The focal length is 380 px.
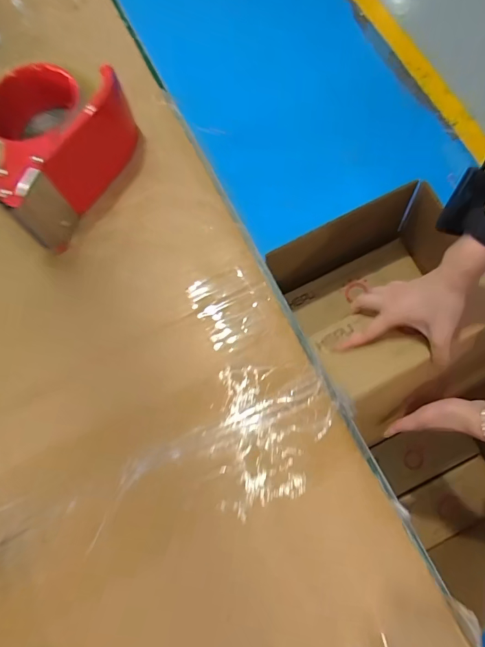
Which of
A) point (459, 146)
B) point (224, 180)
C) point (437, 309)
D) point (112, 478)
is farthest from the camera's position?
point (224, 180)

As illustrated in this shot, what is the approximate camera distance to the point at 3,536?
27.0 cm

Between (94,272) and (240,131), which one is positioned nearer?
(94,272)

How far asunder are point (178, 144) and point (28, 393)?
9.87 inches

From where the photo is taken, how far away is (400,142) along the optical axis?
4.430 feet

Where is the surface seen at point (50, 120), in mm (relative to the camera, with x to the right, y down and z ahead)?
(-173, -181, 394)

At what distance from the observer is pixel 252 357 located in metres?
0.30

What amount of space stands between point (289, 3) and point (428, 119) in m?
0.69

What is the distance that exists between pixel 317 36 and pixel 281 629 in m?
1.75

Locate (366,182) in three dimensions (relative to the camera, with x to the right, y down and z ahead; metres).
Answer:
(0.450, -0.494, 1.417)

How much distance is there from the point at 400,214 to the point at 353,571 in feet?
2.03

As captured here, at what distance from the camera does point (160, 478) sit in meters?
0.28

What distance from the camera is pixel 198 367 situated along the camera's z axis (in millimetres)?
306

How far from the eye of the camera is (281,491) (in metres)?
0.27

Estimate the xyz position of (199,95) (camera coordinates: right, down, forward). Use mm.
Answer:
(-158, -878, 1656)

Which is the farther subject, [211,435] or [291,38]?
[291,38]

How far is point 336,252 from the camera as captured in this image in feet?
2.31

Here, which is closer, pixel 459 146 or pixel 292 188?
pixel 459 146

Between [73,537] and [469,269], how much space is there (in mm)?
434

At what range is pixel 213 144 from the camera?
56.82 inches

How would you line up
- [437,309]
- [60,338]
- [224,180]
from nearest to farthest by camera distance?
1. [60,338]
2. [437,309]
3. [224,180]

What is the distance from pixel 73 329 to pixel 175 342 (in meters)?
0.08

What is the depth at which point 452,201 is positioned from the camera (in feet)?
1.38
